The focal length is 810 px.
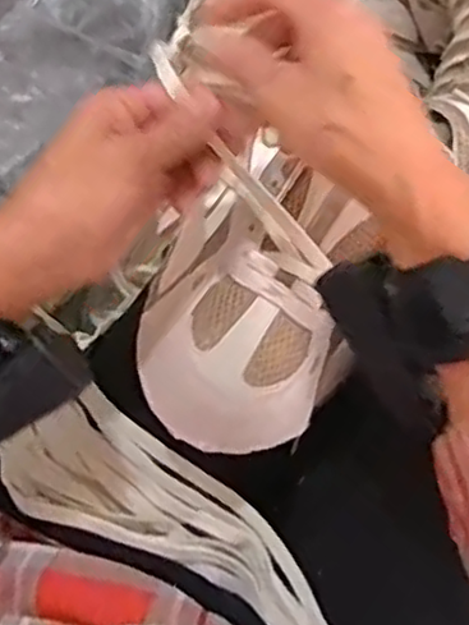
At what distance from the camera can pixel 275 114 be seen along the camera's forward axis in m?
0.311

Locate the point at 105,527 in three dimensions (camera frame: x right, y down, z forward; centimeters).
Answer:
(-6.5, 10.5, 43.3)

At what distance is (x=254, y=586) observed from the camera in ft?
1.450

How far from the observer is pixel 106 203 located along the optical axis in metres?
0.353

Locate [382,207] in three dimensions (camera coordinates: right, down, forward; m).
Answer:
(0.054, -0.039, 0.291)

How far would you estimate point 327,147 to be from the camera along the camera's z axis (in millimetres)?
296

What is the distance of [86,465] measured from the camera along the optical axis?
1.476 ft

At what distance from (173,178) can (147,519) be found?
0.180 metres

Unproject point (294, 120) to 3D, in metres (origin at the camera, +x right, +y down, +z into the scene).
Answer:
(0.023, -0.074, 0.304)

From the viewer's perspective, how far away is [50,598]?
39.9cm

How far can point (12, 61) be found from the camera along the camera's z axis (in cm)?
65.8

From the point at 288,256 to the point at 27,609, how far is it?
0.207m

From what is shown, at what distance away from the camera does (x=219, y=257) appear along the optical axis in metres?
0.442

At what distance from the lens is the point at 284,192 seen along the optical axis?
43.4 centimetres
